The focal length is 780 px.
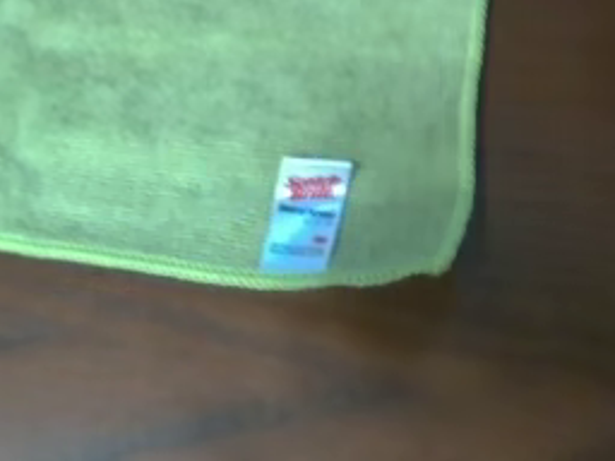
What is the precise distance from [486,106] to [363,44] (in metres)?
0.04

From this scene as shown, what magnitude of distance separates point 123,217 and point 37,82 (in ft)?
0.19

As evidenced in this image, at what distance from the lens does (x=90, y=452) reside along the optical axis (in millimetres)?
227

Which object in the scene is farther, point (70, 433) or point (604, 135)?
point (604, 135)

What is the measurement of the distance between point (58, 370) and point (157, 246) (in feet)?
0.16

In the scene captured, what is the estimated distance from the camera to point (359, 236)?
23.3cm

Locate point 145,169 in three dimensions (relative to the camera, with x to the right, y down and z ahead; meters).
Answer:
(-0.052, -0.019, 0.245)

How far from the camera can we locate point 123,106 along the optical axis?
9.87 inches

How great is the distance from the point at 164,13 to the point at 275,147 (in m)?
0.06

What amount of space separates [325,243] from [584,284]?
7.6 cm

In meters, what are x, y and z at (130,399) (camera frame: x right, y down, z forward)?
(-0.054, 0.052, 0.231)

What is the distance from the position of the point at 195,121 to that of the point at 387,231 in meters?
0.07

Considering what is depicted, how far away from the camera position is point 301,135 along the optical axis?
0.806 feet

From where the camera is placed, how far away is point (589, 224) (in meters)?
0.24

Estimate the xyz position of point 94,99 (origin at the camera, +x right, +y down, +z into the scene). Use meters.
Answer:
(-0.070, -0.043, 0.252)

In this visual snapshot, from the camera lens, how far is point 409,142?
243 mm

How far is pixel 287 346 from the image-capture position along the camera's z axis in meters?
0.23

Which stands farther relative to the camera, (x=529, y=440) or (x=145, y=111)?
(x=145, y=111)

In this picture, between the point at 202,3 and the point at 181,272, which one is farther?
the point at 202,3

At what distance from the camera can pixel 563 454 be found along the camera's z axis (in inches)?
8.86

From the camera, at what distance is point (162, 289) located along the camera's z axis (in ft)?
0.79
